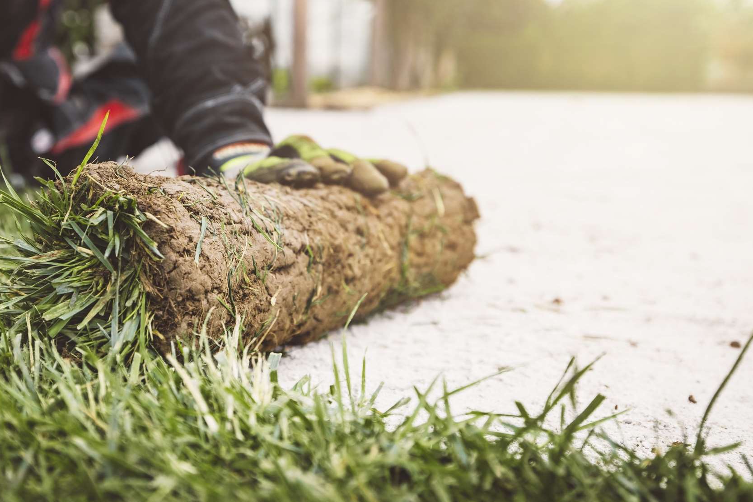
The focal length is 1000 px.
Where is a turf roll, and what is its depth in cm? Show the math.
Pixel: (276, 251)
Opposite edges: (50, 247), (471, 251)
Size in the image = √((471 - 50)² + (251 - 247)²) = 421 px
Actual size ≈ 33.5 cm
Distance = focal length × actual size / size in the image = 1000 × 33.5 / 421 = 79.6 cm
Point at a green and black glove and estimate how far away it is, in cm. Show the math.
Pixel: (309, 165)
Opposite edges: (216, 157), (405, 175)
Size in the image = √((405 - 216)² + (175 - 157)²) = 190 px
Actual size ≈ 17.8 cm
Distance = focal length × actual size / size in the image = 1000 × 17.8 / 190 = 93.7 cm
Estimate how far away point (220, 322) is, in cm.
74.2
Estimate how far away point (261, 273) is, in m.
0.77
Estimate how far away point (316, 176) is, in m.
0.91
